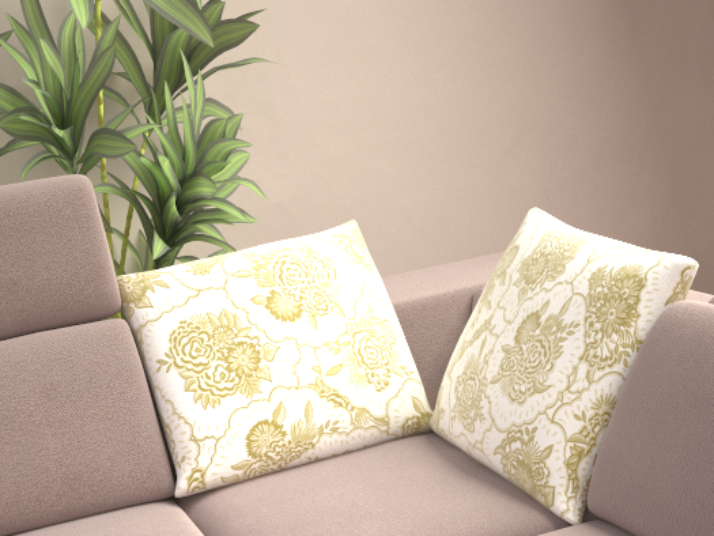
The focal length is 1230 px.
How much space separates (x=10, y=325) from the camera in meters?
2.21

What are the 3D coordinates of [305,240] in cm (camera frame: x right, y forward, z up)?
(-10, 242, 5)

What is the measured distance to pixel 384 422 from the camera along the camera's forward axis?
2.28m

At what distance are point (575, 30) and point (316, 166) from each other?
847 mm

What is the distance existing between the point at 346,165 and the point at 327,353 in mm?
1242

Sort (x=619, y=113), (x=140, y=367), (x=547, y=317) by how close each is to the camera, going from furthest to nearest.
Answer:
(x=619, y=113)
(x=140, y=367)
(x=547, y=317)

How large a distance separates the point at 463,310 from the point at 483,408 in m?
0.52

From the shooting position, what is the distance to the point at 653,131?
12.5 feet

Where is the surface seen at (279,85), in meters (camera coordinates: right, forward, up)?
(-0.20, 3.34, 0.46)

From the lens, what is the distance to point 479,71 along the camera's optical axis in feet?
11.7

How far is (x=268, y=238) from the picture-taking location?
3.38 m

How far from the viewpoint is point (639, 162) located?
12.5 feet

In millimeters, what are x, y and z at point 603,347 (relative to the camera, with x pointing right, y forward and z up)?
(380, 1938, -125)

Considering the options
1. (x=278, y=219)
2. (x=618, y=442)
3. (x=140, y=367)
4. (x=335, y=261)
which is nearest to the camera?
(x=618, y=442)

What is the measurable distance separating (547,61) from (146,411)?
6.18ft

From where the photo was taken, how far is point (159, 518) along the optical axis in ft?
6.83

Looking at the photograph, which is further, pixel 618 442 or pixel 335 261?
pixel 335 261

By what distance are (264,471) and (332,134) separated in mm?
1405

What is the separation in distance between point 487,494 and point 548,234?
1.56 ft

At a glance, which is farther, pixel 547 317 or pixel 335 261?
pixel 335 261

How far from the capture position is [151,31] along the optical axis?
2.89m

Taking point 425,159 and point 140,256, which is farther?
point 425,159

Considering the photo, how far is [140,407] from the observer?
220 centimetres
